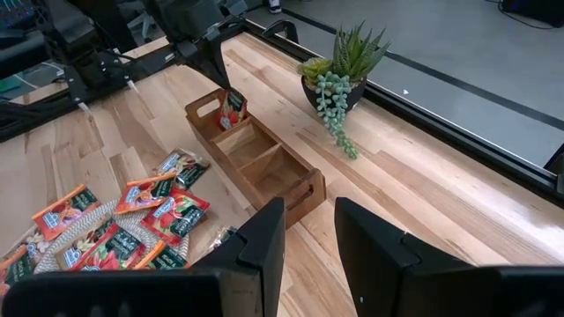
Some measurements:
Q: If the gripper were to line up with the wooden three-compartment tray near (265, 167), would it shift left or right?
A: I'm going with left.
Q: For the potted succulent near (333, 77), give the up-or-down offset from the gripper's boresight in the wrist image.
A: Go 2.1 cm up.
Q: How far apart are the jaw tips and the small orange-red tea sachet near (147, 192)?
A: 35.8 cm away.
Q: From where the fingers are now, what move reaches the red strawberry sachet near (173, 218)? Give all three directions.
A: I'd say 15.7 cm left, 14.3 cm down and 21.7 cm forward.
Q: Right or left: which way to slide the gripper toward the potted succulent near (333, 77)?
A: I'm going with right.
Q: Give the along-axis distance from the fingertip plane to the wooden three-compartment tray near (265, 167).
A: Around 25.9 cm to go.
Q: Robot, how far forward along the gripper's axis is the potted succulent near (333, 77) from your fingertips?
A: 32.5 cm from the fingertips.
